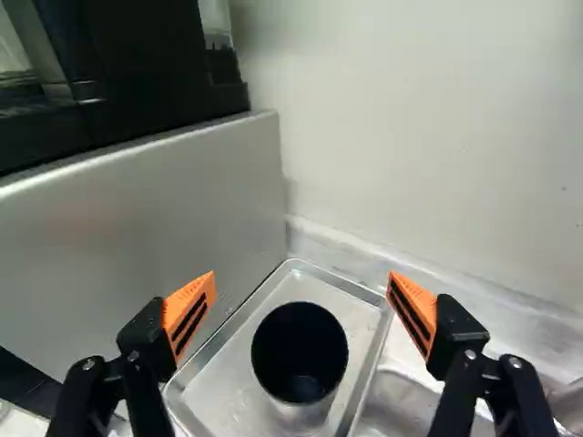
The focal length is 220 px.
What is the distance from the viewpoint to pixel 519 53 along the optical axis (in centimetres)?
20.9

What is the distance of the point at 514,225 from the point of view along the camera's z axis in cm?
28.8

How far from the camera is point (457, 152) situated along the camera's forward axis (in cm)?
28.2

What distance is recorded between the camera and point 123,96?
18.3cm

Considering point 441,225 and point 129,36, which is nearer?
point 129,36

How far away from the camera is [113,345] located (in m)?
0.21

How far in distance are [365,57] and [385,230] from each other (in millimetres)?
267

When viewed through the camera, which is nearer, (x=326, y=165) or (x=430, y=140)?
(x=430, y=140)

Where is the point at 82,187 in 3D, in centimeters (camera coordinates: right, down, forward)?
(-16.0, -2.9, 15.7)

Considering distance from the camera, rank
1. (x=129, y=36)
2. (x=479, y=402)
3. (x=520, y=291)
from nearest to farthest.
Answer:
(x=129, y=36)
(x=479, y=402)
(x=520, y=291)

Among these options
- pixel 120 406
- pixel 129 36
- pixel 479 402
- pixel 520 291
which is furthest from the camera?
pixel 520 291

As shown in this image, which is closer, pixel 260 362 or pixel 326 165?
pixel 260 362

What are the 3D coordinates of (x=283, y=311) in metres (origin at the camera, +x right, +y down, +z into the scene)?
(-0.017, 0.091, 0.231)

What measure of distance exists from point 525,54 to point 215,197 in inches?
14.36

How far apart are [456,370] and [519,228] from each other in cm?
30.3

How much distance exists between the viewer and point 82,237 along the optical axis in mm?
166

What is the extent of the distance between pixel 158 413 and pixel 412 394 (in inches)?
14.21

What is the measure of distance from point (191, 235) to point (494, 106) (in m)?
0.38

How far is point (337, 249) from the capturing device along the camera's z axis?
17.57 inches

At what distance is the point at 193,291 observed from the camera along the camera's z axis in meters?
0.15

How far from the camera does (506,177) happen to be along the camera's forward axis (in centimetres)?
26.8

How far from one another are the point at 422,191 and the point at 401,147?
0.244ft

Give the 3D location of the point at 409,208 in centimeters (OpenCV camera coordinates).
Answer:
(17.9, -3.0, 35.4)
